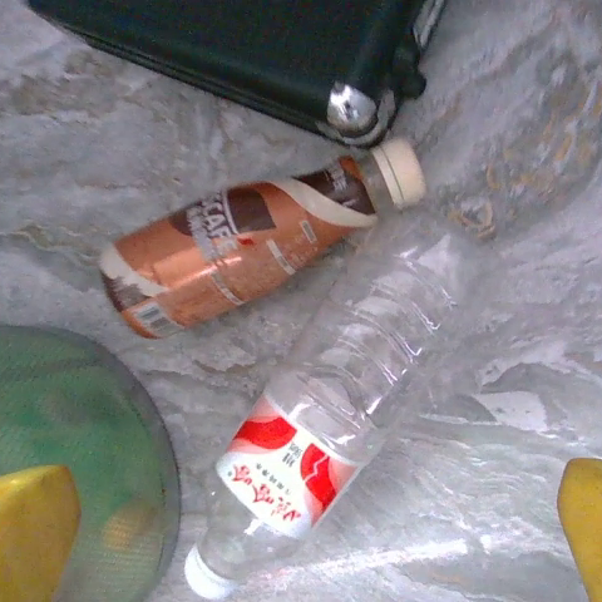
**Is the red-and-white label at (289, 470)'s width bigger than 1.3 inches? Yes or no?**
yes

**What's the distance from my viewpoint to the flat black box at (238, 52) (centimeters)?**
around 21.4 centimeters

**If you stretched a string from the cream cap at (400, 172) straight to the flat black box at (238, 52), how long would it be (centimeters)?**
around 9.0 centimeters

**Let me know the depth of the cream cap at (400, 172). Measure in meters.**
around 0.230 meters

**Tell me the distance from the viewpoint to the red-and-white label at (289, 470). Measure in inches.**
around 8.5 inches

